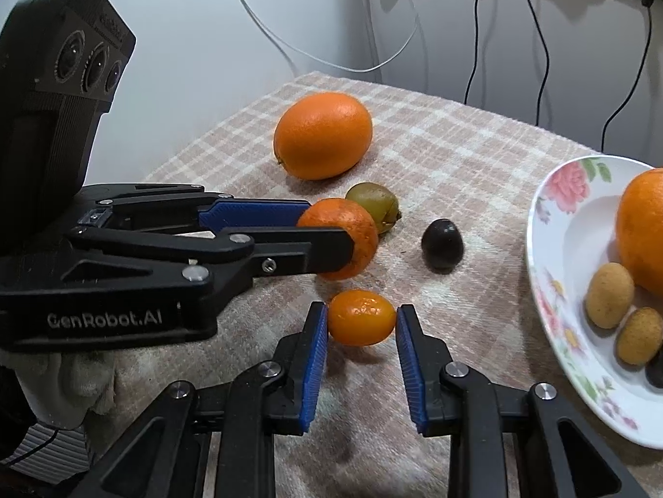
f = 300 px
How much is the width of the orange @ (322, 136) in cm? roughly 7.2 centimeters
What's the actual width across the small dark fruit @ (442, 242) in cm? 2.2 centimeters
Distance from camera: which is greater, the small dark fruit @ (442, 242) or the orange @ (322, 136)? The orange.
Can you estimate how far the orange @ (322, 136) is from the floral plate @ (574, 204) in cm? Estimated: 16.7 centimeters.
